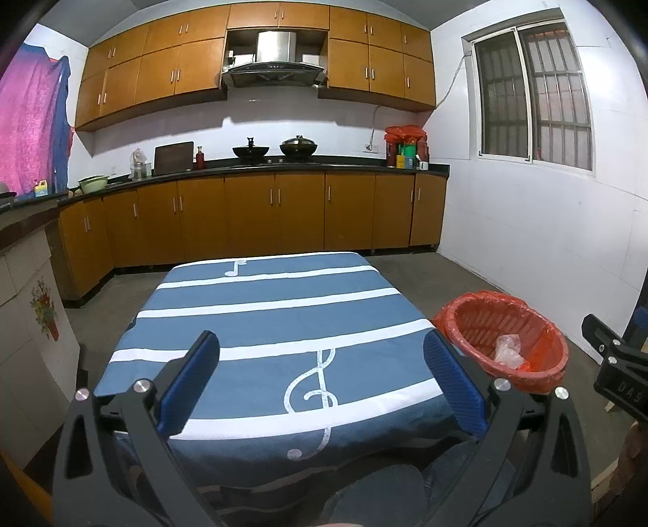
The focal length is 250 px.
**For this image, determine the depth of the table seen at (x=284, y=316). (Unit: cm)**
Its depth is about 42.2 cm.

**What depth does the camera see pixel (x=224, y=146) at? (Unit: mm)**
Somewhere near 1975 mm.

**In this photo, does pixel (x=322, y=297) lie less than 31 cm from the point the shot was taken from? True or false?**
False

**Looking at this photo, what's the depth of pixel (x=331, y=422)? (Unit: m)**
0.229 m, roughly.

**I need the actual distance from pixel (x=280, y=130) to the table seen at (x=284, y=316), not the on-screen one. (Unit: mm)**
Close to 2130 mm.

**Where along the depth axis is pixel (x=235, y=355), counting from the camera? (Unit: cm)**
Around 32.2 cm.

